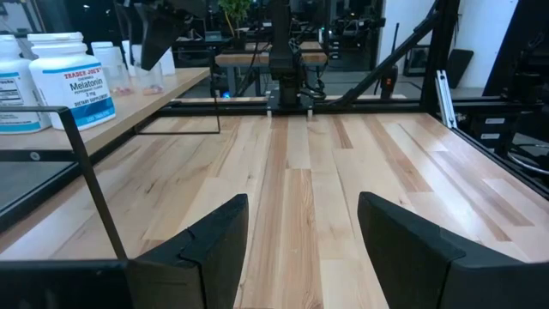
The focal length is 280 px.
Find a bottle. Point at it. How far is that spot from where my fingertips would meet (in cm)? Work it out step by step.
Where the fingertips would meet: pixel (303, 206), depth ≈ 11.0 cm
Bottle: pixel (65, 69), depth ≈ 24.2 cm
Ahead = object depth - fingertip depth = 24.2 - 11.0 = 13.2 cm
Right of the fingertips ≈ -19.6 cm
Down from the fingertips ≈ -9.6 cm
Total distance = √(ahead² + right² + down²) = √(13.2² + (-19.6)² + (-9.6)²) = 25.5 cm
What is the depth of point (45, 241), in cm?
34.2
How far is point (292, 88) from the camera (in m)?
0.726
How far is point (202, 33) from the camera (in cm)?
331.9
